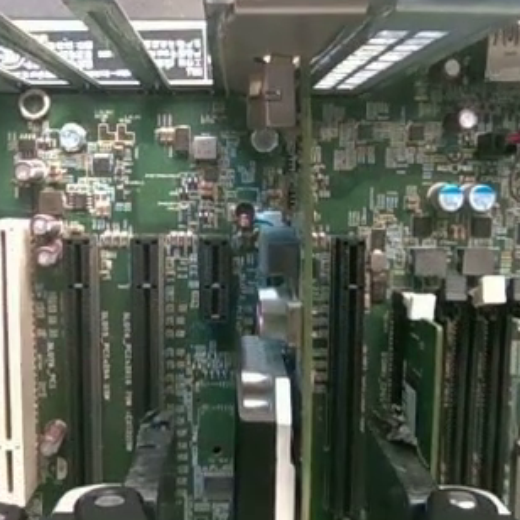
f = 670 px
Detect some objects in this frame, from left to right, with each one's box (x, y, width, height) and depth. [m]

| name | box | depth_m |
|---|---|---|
| black PCIe slot | [61, 236, 42, 247] | 0.198 |
| black PCIe slot | [130, 238, 32, 184] | 0.204 |
| black PCIe slot | [198, 236, 35, 86] | 0.203 |
| black PCIe slot | [328, 238, 37, 282] | 0.203 |

